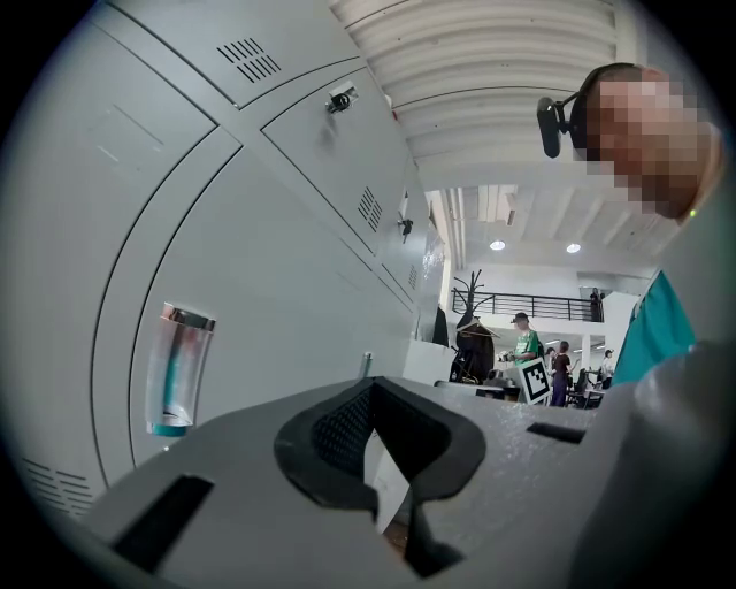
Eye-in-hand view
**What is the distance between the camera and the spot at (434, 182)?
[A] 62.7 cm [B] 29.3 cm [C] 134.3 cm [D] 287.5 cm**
[C] 134.3 cm

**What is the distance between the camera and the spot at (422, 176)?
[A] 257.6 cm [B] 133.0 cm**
[B] 133.0 cm

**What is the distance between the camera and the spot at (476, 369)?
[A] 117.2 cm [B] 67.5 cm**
[A] 117.2 cm

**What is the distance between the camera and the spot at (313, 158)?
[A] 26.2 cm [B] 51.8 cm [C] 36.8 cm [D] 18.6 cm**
[D] 18.6 cm

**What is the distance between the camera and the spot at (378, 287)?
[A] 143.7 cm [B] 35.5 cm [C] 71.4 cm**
[B] 35.5 cm

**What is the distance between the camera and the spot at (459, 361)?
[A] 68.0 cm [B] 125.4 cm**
[B] 125.4 cm

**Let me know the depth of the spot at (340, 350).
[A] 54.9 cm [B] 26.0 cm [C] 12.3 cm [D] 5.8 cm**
[B] 26.0 cm

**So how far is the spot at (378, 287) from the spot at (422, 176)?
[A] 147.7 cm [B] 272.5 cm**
[A] 147.7 cm

